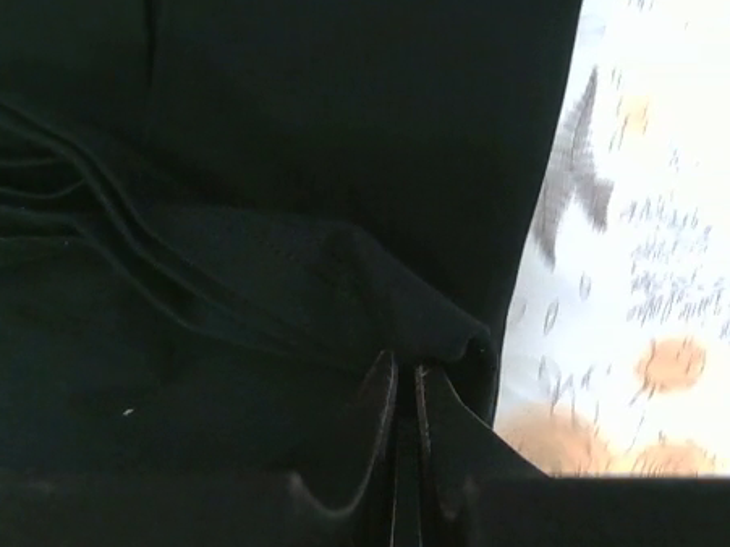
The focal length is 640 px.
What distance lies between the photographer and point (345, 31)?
19.2 centimetres

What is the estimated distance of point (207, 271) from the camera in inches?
7.69

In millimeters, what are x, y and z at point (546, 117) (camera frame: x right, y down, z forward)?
(55, -47, 190)

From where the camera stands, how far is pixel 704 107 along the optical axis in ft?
0.609

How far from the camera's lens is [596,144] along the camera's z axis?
0.632 ft

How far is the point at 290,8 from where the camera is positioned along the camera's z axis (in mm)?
194

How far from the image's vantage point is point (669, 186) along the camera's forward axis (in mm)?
191

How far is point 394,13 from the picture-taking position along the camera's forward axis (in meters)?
0.189

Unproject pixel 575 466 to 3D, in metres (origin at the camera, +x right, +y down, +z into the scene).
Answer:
(0.071, 0.065, 0.207)

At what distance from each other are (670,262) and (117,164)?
0.175 m

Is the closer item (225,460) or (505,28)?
(505,28)

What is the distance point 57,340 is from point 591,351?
180 millimetres

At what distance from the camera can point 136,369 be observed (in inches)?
8.64

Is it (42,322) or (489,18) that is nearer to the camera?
(489,18)

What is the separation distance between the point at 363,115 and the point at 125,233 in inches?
3.17

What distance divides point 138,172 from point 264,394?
3.17 inches

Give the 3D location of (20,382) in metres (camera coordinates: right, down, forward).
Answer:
(-0.121, 0.039, 0.231)

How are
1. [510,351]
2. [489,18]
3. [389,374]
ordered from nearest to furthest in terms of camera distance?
[389,374]
[489,18]
[510,351]

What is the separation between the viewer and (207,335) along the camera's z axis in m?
0.206

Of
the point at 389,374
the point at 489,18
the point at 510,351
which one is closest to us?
the point at 389,374

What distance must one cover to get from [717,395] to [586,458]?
0.155ft

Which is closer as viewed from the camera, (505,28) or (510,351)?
(505,28)

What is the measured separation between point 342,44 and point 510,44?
5.0 cm
